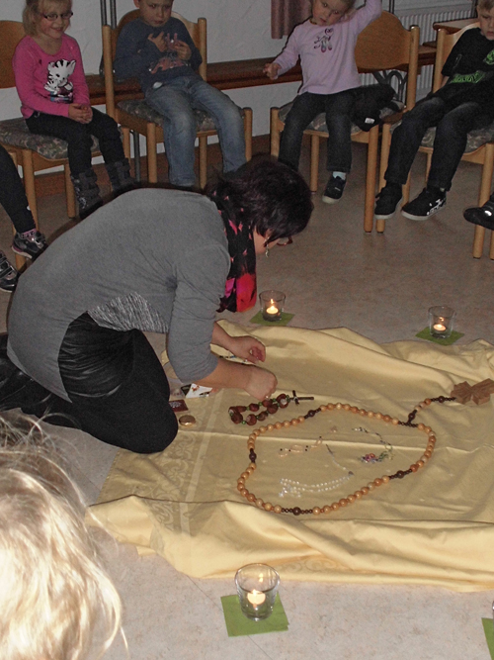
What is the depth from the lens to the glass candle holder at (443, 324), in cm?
246.1
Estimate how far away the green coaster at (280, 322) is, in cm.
264.1
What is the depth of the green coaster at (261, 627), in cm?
146.3
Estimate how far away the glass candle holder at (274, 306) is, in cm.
261.5
